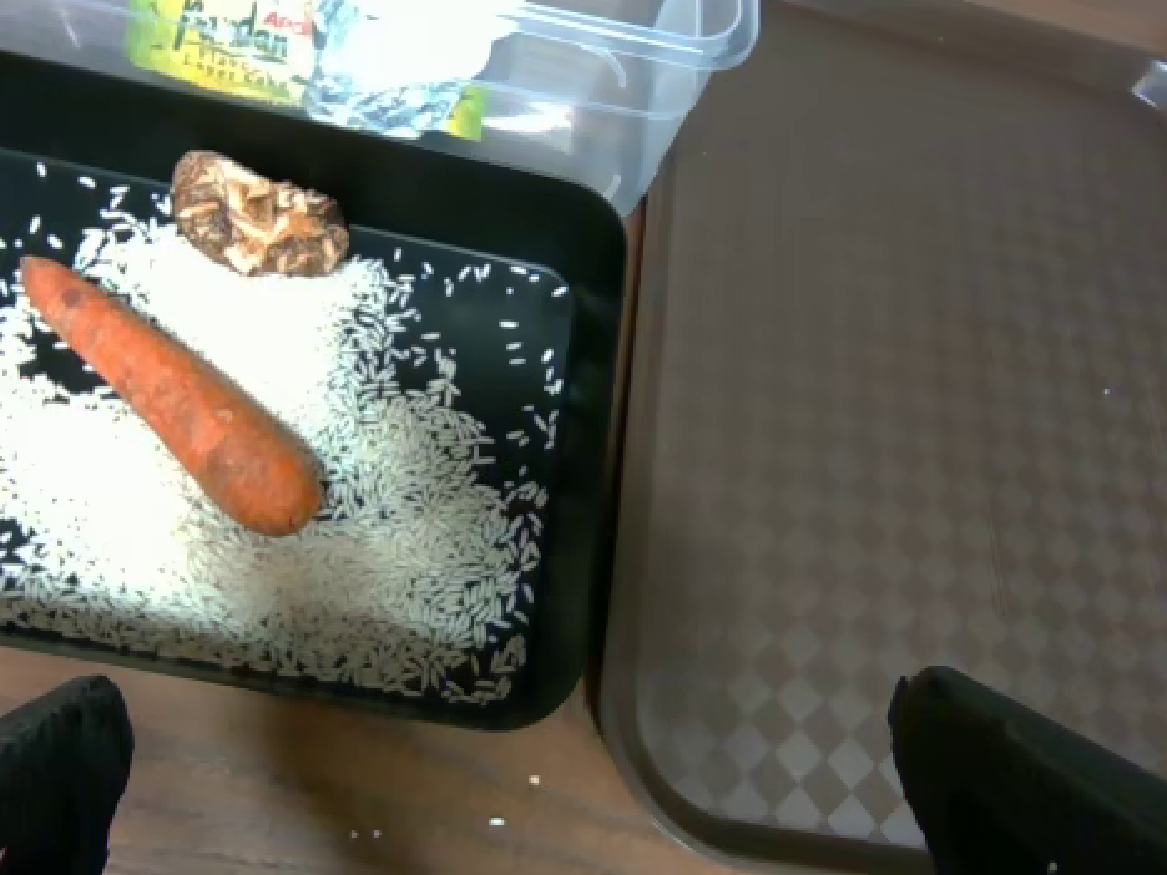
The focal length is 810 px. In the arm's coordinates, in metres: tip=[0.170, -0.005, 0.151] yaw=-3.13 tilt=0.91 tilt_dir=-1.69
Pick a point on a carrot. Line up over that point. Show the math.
Carrot: at (240, 452)
Going straight down, the gripper lands at: (414, 768)
Error right in the picture ≈ -0.058 m
Error up in the picture ≈ 0.083 m
Picture right, in the arm's axes = (cos(yaw), sin(yaw)) = (cos(-3.13), sin(-3.13)) = (-1.000, -0.012)
Picture up, in the arm's axes = (-sin(yaw), cos(yaw)) = (0.012, -1.000)
Move = error right * picture right + error up * picture up = -0.058 * (-1.000, -0.012) + 0.083 * (0.012, -1.000) = (0.059, -0.082) m
New position = tip + move = (0.170, -0.005) + (0.059, -0.082) = (0.229, -0.087) m
Distance to move = sqrt(0.059^2 + (-0.082)^2) = 0.101 m
Lined up already (within 0.02 m)? 0.101 >= 0.02, so no
